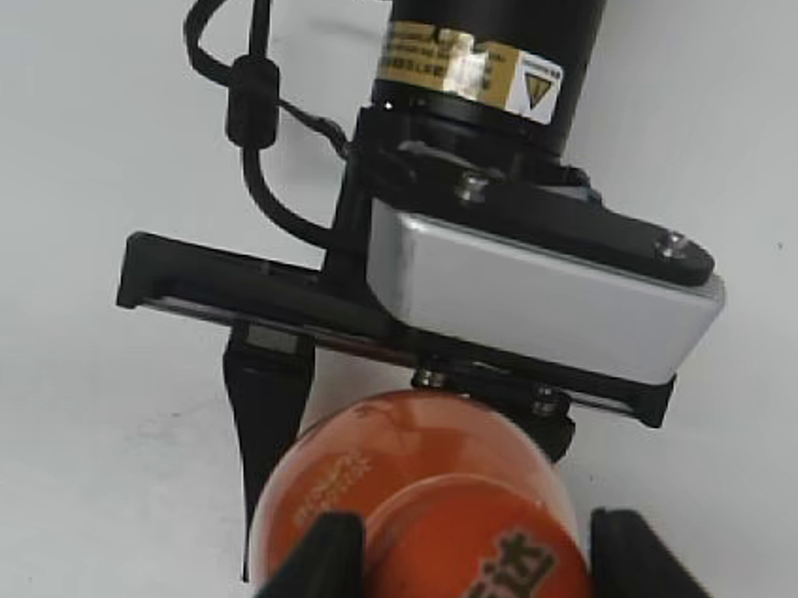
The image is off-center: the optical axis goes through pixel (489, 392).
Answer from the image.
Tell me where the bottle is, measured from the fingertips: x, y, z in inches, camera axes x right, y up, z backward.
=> (0.0, 0.1, 0.5)
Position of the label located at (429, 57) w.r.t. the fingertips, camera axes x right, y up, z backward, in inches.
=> (-0.7, 5.1, -6.5)
